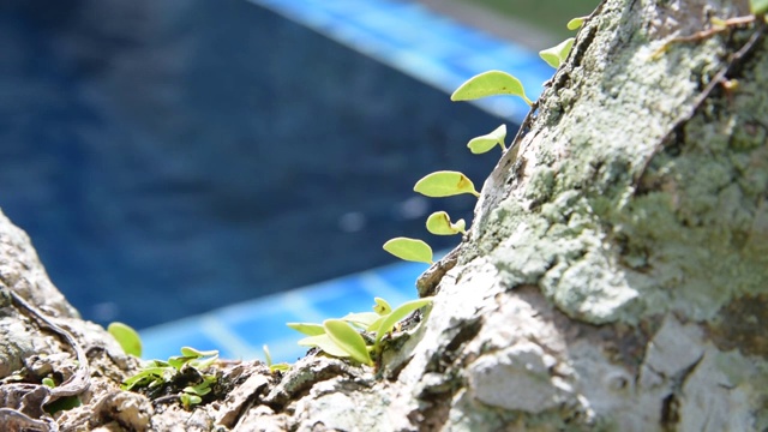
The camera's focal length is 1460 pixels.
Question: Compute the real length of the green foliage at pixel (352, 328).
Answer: I make the green foliage at pixel (352, 328) about 4.3 centimeters.

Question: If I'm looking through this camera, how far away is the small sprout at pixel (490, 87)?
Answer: That's 47.7 centimeters.

